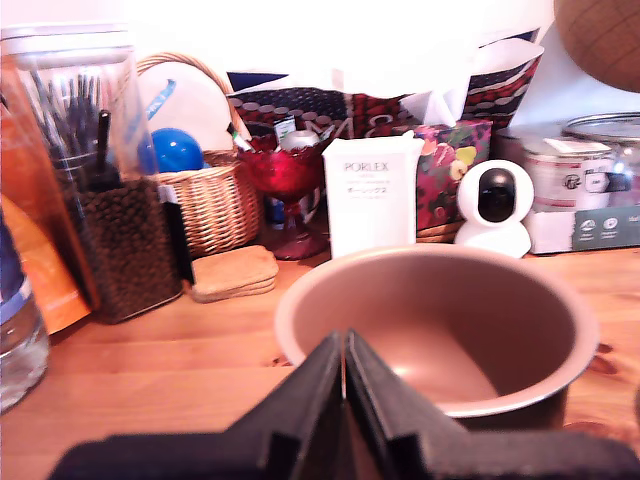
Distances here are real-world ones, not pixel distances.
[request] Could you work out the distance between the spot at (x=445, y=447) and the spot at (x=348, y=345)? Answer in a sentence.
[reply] The segment joining the spot at (x=445, y=447) and the spot at (x=348, y=345) has a length of 6.5 centimeters.
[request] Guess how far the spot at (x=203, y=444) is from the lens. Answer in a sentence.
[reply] The spot at (x=203, y=444) is at a depth of 5.7 centimeters.
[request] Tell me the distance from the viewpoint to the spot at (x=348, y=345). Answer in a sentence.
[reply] The depth at the spot at (x=348, y=345) is 12.0 centimeters.
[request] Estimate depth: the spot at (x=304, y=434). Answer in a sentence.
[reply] The depth of the spot at (x=304, y=434) is 7.9 centimeters.
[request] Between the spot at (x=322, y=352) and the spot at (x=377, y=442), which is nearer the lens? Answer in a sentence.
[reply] Comparing the spot at (x=377, y=442) with the spot at (x=322, y=352), the nearer to the camera is the spot at (x=377, y=442).
